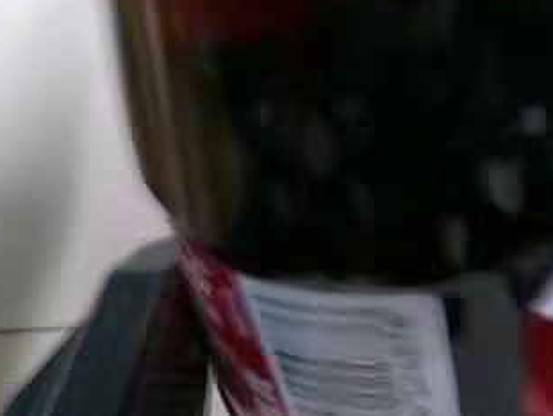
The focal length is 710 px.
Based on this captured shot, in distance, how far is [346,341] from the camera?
0.184ft

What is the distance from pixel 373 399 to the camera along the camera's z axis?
0.059m

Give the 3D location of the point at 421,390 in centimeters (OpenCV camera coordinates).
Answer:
(1.2, 1.5, 5.7)

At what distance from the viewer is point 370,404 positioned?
0.193 ft

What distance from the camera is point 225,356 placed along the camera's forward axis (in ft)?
0.221

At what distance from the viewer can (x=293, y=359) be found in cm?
6.0

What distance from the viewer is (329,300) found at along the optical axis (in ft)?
0.180

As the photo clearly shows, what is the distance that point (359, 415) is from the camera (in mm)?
60

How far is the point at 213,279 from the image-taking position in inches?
2.43

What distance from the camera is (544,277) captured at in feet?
0.190
